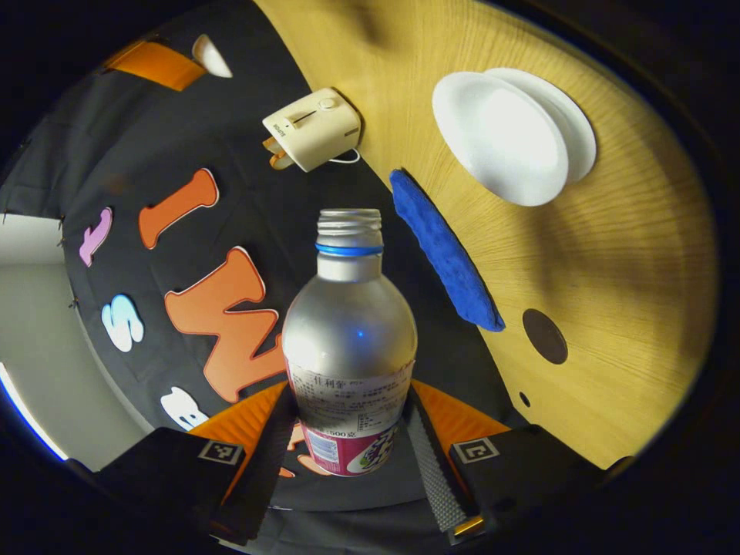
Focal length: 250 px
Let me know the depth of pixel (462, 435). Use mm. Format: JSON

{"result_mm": 77}

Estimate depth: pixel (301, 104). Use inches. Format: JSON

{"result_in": 12.7}

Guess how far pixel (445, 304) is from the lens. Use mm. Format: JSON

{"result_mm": 551}

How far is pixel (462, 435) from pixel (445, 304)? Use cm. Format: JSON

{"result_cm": 49.3}

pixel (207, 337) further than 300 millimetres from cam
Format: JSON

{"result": true}

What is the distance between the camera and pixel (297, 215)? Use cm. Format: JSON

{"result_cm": 54.3}

